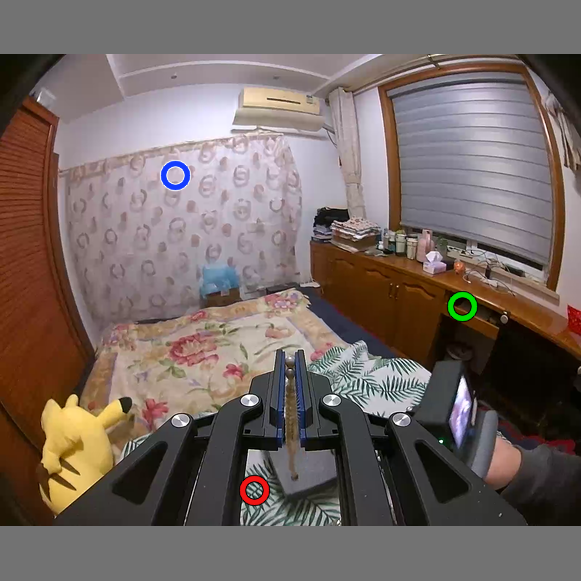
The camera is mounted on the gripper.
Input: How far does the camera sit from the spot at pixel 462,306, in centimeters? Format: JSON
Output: {"answer_cm": 101}
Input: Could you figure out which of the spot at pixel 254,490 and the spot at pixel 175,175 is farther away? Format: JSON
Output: {"answer": "spot at pixel 175,175"}
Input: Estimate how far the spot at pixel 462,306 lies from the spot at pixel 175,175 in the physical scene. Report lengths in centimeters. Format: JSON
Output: {"answer_cm": 233}
